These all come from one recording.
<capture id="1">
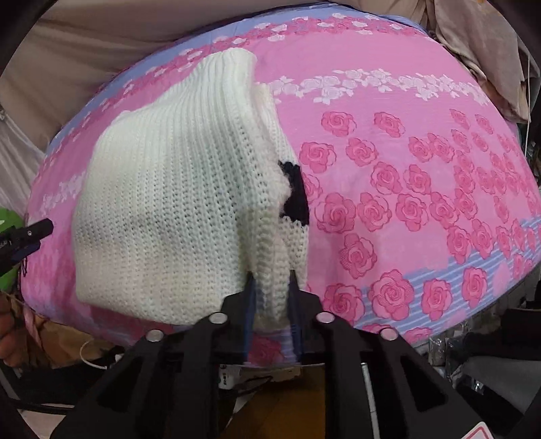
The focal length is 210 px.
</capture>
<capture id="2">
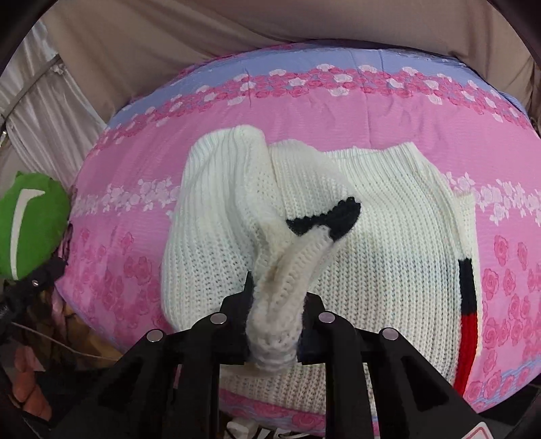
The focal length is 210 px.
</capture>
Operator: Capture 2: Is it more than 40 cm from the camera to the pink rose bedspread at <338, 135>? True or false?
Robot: false
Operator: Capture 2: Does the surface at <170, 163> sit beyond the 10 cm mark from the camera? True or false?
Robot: true
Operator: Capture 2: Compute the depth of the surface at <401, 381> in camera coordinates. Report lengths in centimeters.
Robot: Looks like 4.3 cm.
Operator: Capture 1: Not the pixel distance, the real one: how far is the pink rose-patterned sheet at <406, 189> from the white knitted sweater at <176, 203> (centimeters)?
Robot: Approximately 18.1 cm.
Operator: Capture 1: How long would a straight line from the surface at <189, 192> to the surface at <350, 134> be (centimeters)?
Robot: Around 15.6 cm.
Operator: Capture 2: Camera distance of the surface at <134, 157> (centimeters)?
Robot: Depth: 36.2 cm.
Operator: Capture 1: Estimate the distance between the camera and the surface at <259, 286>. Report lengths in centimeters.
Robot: It's 10.6 cm away.
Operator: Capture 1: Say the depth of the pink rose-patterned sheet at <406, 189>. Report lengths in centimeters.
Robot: Around 15.3 cm.
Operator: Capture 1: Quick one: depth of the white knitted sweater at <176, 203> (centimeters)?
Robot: 12.3 cm, roughly.
